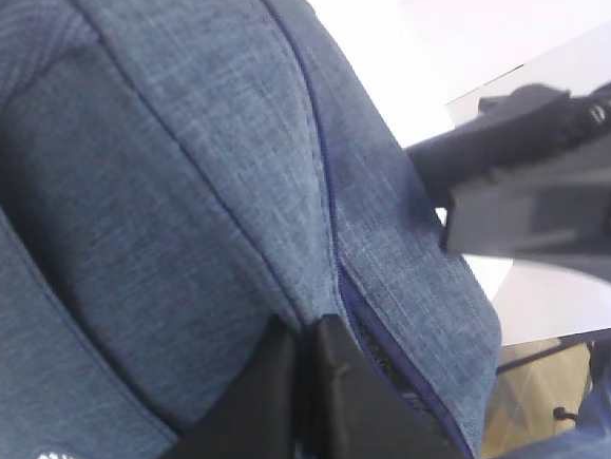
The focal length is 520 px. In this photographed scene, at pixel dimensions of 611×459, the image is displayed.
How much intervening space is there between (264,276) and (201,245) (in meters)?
0.014

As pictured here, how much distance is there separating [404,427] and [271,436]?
0.74 inches

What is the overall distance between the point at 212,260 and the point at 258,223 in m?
0.012

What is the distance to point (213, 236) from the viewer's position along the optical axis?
10.0cm

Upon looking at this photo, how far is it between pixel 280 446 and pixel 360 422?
1.3 cm

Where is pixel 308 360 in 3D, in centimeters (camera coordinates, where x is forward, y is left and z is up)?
(10.6, -0.1, -2.6)

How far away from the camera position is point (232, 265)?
102 mm

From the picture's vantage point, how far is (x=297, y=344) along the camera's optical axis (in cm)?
10.3

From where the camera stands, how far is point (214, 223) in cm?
9.8

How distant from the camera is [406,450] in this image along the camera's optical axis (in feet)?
0.226

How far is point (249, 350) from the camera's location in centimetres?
11.0

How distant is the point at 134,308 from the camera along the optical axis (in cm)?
11.1

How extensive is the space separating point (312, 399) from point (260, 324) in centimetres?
1.8

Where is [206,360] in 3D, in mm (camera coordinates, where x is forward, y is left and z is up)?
(113, 21, -28)

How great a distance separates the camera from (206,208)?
0.098 m

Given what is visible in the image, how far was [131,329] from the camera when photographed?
4.47 inches

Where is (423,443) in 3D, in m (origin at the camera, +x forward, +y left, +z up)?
(0.071, -0.016, -0.028)
